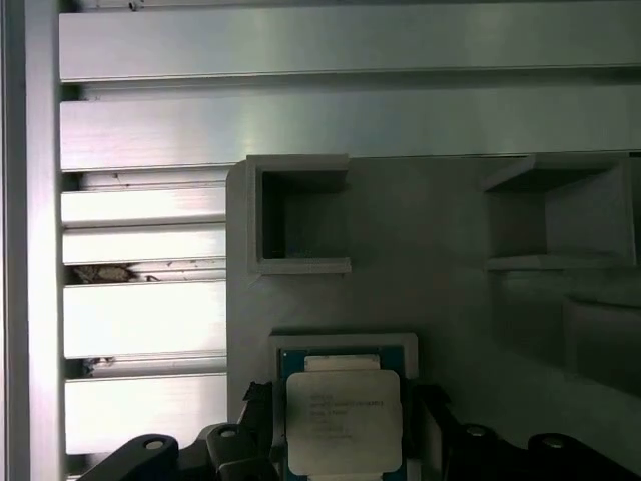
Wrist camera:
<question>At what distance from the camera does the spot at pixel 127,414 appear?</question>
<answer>The camera depth at the spot at pixel 127,414 is 16.6 centimetres.</answer>
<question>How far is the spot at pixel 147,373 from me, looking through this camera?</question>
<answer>The camera depth at the spot at pixel 147,373 is 16.8 centimetres.</answer>
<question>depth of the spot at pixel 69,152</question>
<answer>The z-distance from the camera to the spot at pixel 69,152 is 17.0 centimetres.</answer>
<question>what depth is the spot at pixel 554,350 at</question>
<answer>The spot at pixel 554,350 has a depth from the camera of 16.5 centimetres.</answer>
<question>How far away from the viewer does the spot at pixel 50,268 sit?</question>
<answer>The estimated depth of the spot at pixel 50,268 from the camera is 16.8 centimetres.</answer>
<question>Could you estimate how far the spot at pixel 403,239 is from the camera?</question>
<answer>The camera depth at the spot at pixel 403,239 is 16.5 centimetres.</answer>
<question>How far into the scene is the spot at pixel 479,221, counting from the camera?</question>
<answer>The distance between the camera and the spot at pixel 479,221 comes out to 16.6 centimetres.</answer>
